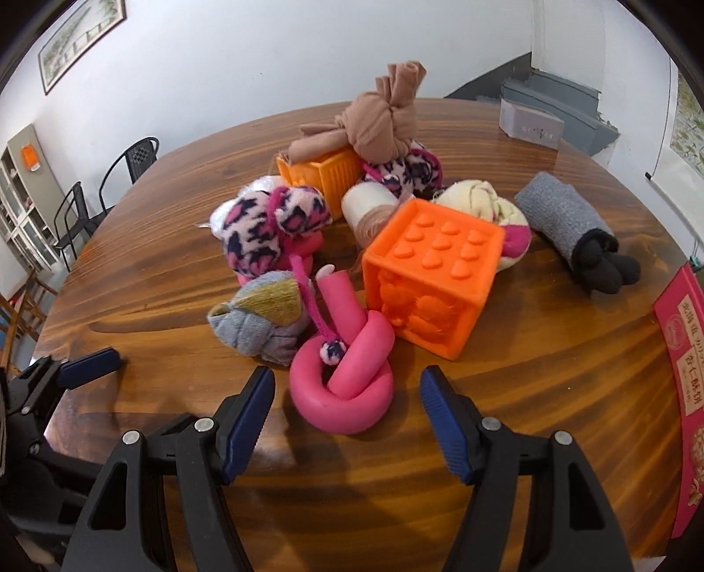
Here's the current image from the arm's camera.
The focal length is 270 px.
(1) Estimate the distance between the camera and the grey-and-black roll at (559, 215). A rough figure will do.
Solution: The camera is 142 mm from the grey-and-black roll at (559, 215).
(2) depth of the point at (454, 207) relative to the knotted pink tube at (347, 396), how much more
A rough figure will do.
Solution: 36 mm.
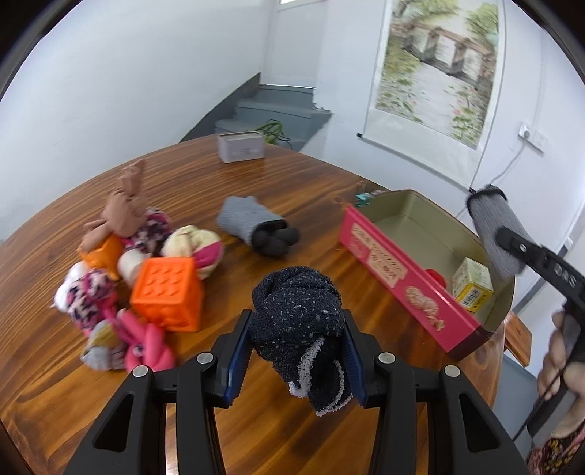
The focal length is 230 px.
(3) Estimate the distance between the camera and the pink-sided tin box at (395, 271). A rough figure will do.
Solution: The camera is 239 mm from the pink-sided tin box at (395, 271).
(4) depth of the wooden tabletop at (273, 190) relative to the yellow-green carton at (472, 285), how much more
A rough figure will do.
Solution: 197 mm.
